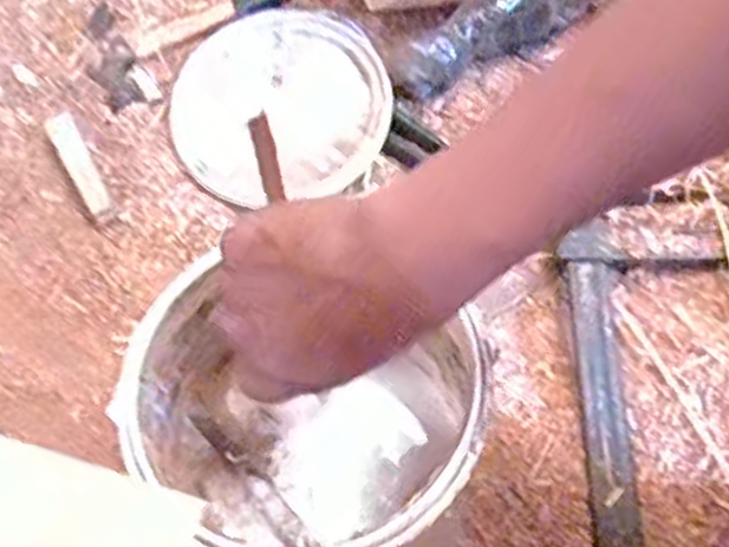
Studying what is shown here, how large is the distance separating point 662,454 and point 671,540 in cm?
5.6

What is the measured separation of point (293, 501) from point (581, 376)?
0.228 meters

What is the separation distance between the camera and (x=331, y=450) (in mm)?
537

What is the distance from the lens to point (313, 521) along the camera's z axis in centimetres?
51.2

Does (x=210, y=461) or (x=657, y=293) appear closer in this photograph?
(x=210, y=461)

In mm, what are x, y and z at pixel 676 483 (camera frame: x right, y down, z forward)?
(205, 139, 582)

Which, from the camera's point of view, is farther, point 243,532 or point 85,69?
point 85,69

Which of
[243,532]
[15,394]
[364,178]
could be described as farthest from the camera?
[364,178]

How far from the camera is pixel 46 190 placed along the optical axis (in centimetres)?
72.0

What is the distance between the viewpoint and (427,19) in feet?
2.542

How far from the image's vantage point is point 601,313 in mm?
634

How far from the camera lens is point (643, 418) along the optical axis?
605 millimetres

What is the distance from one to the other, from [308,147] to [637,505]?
0.368 m

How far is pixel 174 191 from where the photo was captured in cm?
71.0

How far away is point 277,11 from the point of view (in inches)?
30.14

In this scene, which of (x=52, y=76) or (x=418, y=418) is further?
(x=52, y=76)

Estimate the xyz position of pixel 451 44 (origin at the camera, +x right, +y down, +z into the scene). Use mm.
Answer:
(71, -186, 715)

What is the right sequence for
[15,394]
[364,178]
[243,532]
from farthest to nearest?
[364,178] → [15,394] → [243,532]

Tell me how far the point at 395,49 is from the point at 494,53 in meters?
0.086

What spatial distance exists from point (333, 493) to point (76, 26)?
0.515 m

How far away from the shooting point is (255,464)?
0.529m

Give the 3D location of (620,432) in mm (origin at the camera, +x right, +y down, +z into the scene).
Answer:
(173, 108, 598)

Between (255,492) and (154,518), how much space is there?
10.36 inches
